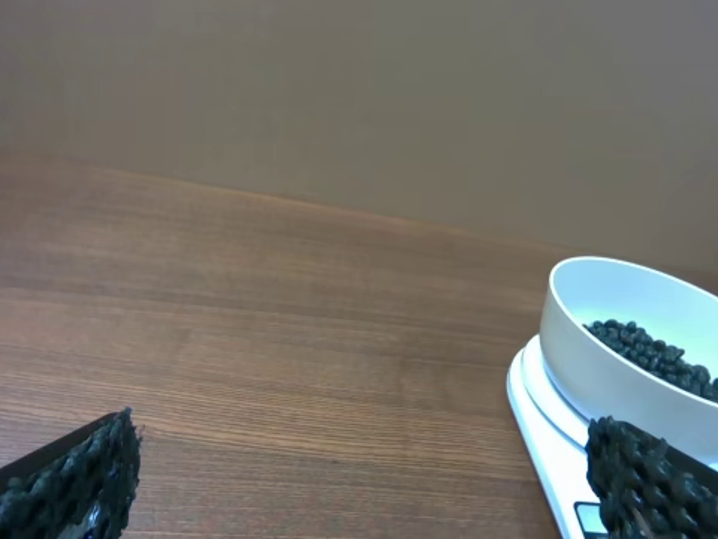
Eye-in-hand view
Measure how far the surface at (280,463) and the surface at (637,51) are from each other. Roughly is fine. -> 0.56m.
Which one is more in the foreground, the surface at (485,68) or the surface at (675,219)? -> The surface at (485,68).
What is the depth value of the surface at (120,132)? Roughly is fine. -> 0.57m.
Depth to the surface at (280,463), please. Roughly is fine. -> 0.28m.
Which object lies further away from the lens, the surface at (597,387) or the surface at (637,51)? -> The surface at (637,51).
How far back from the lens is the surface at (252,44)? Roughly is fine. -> 0.53m.
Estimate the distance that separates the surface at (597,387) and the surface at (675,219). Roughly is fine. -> 0.47m.
